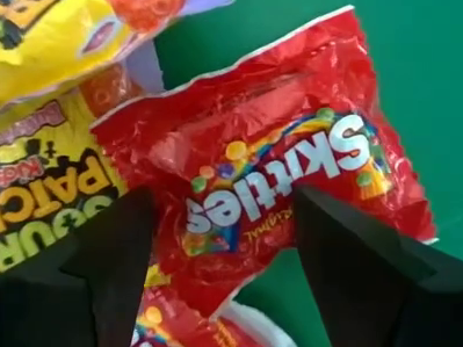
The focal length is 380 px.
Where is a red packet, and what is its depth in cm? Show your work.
Location: (274, 123)
Opposite edges: (163, 211), (387, 123)
Apparent size = √((387 − 163)² + (211 − 123)²) = 241 px
Physical size ≈ 6.6 cm
Depth = focal length × physical size ÷ apparent size = 380 × 6.6 ÷ 241 = 10.4 cm
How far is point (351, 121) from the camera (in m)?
0.100
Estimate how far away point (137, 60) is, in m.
0.102
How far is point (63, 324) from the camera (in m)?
0.048
